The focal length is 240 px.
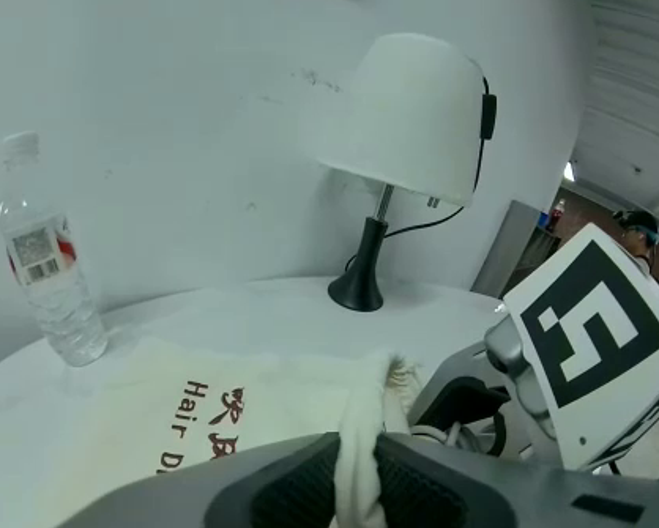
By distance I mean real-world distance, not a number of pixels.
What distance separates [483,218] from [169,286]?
93.2 cm

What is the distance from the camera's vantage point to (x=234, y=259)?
365mm

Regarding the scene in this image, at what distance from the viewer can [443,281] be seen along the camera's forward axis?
0.818 m

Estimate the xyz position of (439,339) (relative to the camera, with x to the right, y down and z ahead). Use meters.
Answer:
(0.174, 0.115, 0.338)

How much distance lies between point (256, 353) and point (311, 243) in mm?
234

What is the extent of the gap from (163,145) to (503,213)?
110.9cm

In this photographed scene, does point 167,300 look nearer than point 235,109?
No

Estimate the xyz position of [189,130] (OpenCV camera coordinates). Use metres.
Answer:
(-0.167, -0.167, 0.263)

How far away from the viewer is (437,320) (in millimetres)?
389

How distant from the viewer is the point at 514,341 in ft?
0.322

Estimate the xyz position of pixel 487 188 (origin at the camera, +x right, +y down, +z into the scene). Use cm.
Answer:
(51.4, -27.5, 70.3)

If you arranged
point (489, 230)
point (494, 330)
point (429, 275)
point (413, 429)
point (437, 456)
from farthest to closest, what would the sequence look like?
point (489, 230)
point (429, 275)
point (413, 429)
point (494, 330)
point (437, 456)

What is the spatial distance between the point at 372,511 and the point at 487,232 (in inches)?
40.76

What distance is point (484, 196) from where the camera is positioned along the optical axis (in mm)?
713

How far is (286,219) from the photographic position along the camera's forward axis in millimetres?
388

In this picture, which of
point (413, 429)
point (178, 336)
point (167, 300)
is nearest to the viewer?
point (413, 429)

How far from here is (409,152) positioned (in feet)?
0.742

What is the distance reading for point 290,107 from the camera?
31.6cm

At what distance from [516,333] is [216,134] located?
0.361m

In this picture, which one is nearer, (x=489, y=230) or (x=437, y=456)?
(x=437, y=456)

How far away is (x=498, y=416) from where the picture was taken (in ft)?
0.344

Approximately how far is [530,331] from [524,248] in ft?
3.432
